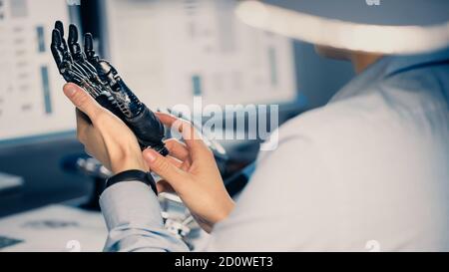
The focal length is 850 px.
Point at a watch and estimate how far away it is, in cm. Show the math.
Position in the image: (132, 178)
Endpoints: (106, 179), (154, 179)
Apparent size = 154 - 106 = 48 px
Actual size ~ 6.5 cm
Distance from the camera = focal length * actual size / apparent size = 850 * 6.5 / 48 = 115.1 cm
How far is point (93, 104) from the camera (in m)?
1.201
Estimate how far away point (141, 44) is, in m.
1.680
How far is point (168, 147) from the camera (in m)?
1.339
